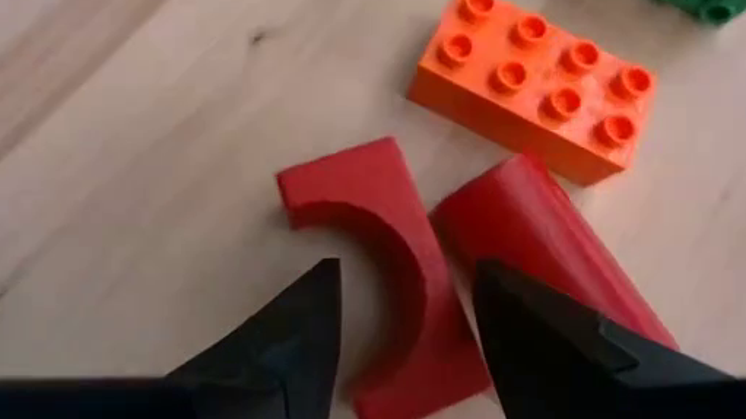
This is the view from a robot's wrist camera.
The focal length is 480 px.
Input: If you spun the picture half a turn, which of the red cylinder near [551, 241] or the red arch block near [441, 326] would sit higher in the frame?
A: the red arch block B: the red cylinder
Output: A
Input: If only the right half of the picture were kept, would the red cylinder near [551, 241] be cropped out?
A: no B: yes
Output: A
